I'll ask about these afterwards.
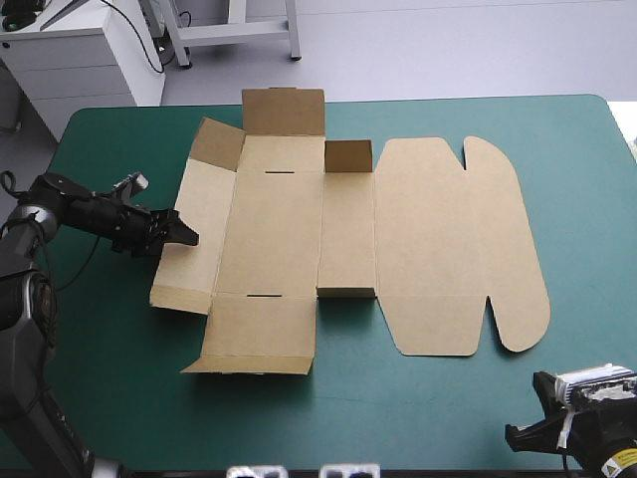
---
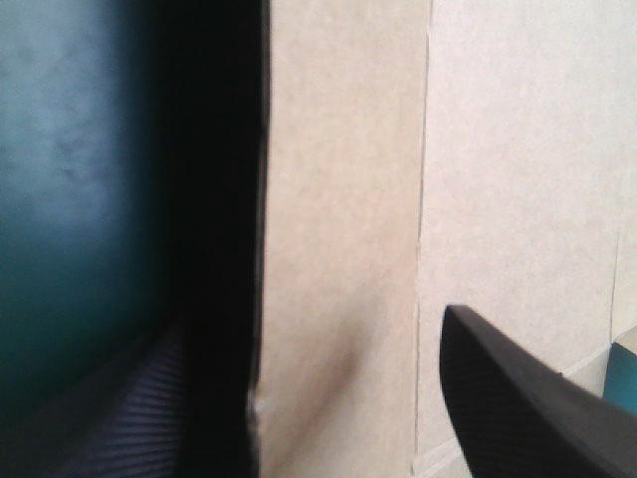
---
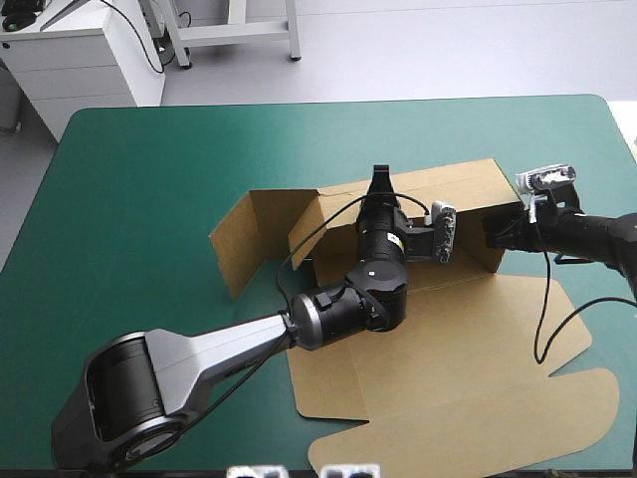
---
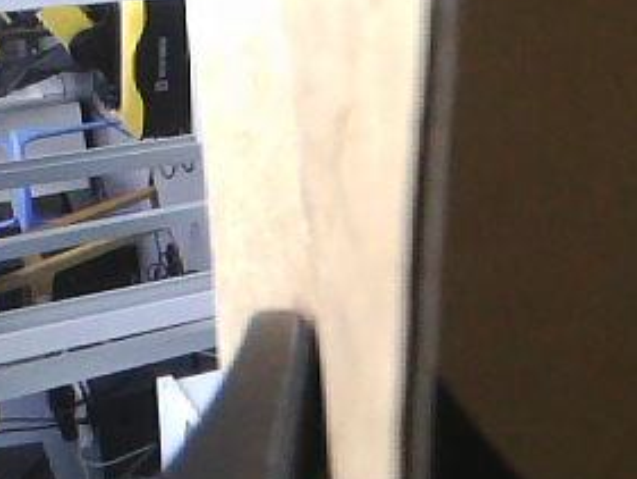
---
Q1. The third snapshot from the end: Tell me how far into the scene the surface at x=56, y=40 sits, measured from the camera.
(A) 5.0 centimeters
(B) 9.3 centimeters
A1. (B)

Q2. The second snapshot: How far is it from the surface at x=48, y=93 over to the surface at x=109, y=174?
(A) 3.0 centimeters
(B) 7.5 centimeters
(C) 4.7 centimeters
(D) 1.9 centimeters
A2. (D)

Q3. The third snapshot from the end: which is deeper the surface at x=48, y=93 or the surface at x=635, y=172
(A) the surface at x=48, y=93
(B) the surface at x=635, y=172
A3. (B)

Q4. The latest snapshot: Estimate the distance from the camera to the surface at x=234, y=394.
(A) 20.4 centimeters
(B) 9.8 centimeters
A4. (B)

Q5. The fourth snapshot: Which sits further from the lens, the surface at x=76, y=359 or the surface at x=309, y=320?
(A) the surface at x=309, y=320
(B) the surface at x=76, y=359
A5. (B)

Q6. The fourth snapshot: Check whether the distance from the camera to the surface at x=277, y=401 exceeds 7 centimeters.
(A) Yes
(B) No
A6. (A)

